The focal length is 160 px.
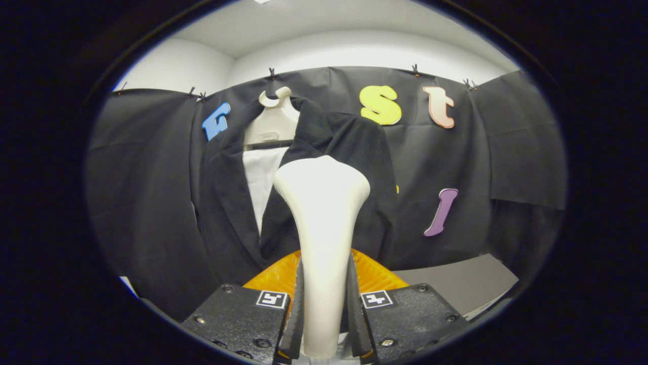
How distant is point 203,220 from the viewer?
24.8cm

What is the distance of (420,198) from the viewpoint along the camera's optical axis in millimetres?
675

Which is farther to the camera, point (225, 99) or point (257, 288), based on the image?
point (225, 99)

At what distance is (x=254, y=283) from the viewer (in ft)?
0.246

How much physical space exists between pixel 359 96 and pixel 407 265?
41.79 inches

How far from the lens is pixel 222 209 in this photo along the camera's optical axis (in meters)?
0.248

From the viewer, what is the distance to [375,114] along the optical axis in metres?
0.673

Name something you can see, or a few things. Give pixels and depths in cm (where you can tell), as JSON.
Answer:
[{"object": "grey tabletop", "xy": [455, 284]}, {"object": "black jacket", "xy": [357, 163], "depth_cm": 24.4}, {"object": "cream hanger", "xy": [272, 121]}, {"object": "white garment steamer", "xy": [322, 223], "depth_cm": 12.5}]

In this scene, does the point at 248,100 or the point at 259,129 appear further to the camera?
the point at 248,100

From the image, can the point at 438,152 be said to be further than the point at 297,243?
Yes

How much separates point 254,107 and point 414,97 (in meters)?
0.777

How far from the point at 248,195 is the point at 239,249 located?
0.400 ft

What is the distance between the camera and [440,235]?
70.0 cm

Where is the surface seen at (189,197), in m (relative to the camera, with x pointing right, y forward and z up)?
(-0.851, 0.718, -0.087)

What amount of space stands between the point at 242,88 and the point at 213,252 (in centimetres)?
99.8

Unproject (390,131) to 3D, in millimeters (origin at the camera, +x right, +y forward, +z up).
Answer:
(283, 672, 280)

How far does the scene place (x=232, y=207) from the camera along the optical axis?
24.7 centimetres

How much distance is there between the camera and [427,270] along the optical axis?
41.4cm
